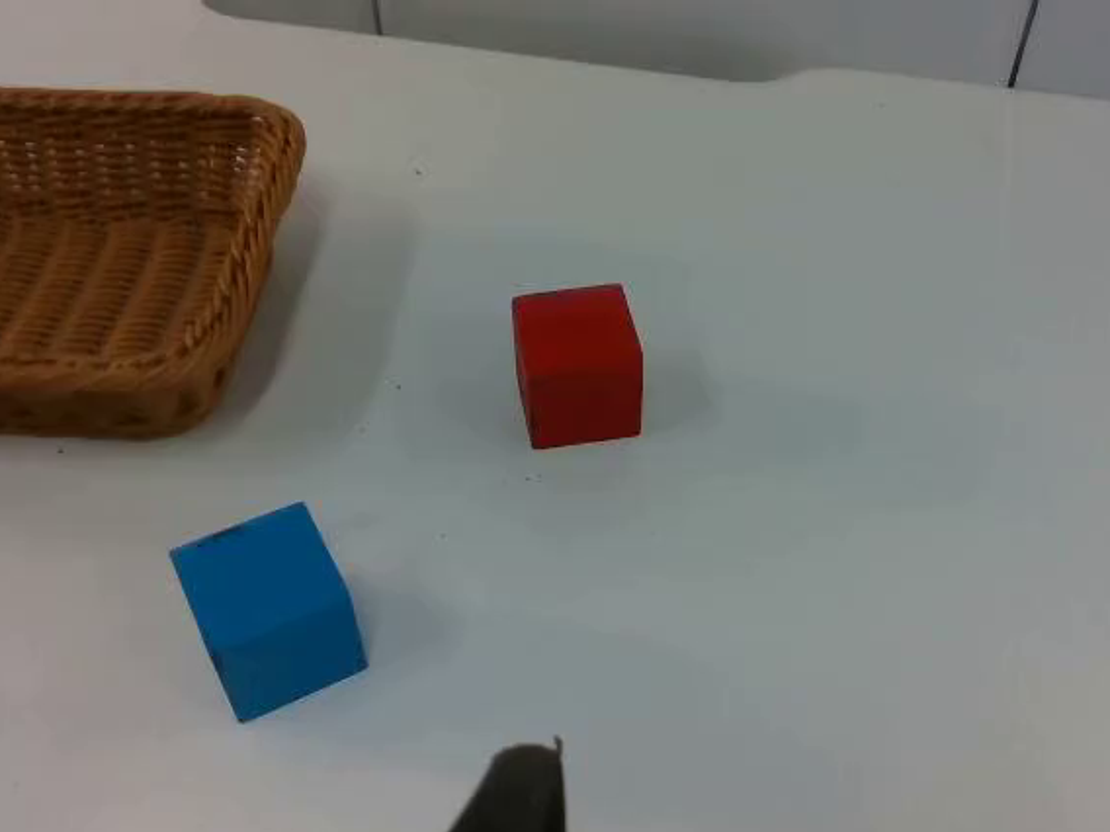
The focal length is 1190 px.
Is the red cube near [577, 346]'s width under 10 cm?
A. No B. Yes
B. Yes
